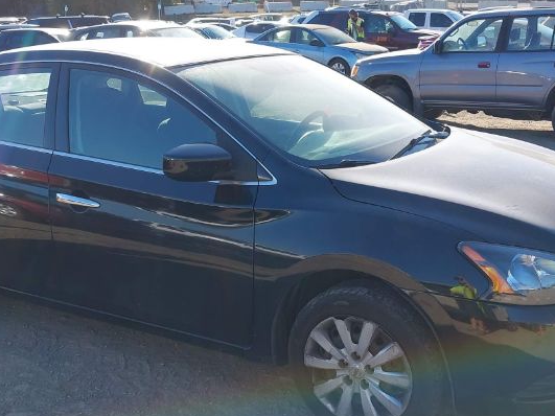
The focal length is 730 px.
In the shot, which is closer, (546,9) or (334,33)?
(546,9)

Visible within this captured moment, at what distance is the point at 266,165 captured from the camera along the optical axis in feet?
11.1

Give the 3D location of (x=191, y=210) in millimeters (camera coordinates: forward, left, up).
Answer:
(3476, 409, -14)

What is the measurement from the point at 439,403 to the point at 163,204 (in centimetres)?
159

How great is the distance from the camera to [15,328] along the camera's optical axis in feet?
15.2

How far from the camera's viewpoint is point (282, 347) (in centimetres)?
346

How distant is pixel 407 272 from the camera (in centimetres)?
298

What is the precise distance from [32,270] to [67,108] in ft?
3.09

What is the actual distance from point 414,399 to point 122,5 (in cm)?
5434

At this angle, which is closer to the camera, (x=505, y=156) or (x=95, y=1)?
(x=505, y=156)

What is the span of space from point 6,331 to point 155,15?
2078 inches

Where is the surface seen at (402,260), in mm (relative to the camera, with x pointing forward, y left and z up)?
(2990, -517, -218)

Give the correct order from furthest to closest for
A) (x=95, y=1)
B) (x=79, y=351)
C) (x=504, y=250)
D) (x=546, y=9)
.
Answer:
(x=95, y=1), (x=546, y=9), (x=79, y=351), (x=504, y=250)

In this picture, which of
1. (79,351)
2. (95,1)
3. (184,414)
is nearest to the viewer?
(184,414)

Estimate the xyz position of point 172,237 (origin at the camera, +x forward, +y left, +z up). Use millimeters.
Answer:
(3539, 509, -146)

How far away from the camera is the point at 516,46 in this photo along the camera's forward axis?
10.8m

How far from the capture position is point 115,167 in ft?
12.3

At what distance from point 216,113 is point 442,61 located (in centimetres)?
850

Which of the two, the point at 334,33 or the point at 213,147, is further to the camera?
the point at 334,33

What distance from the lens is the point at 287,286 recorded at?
3.29 m

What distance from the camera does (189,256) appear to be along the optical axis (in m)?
3.51

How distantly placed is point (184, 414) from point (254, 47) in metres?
2.25

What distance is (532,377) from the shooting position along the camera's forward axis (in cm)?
288
